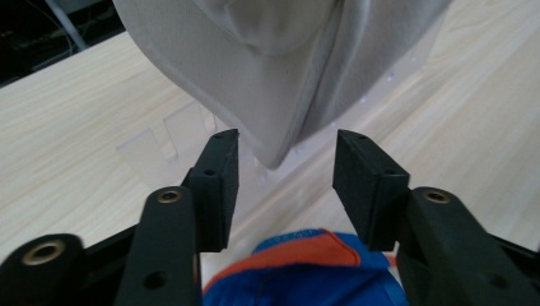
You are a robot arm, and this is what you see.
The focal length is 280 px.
### How much extra depth does the point at (94,98) have over the point at (511,175)? In cm, please. No need to be exact.
9 centimetres.

### Which is the far one, the point at (111,119) or the point at (306,283)?
The point at (111,119).

### what is the distance from camera to the point at (61,87) minus the distance to the point at (40,157)
In cm, please. No need to be exact.
6 centimetres.

### distance from camera to the point at (522,21)? In cm, please. No need to be exact.
34 centimetres.

### The point at (61,87) from the point at (306,283), distance? In cm, please. No need to be exact.
36 centimetres.

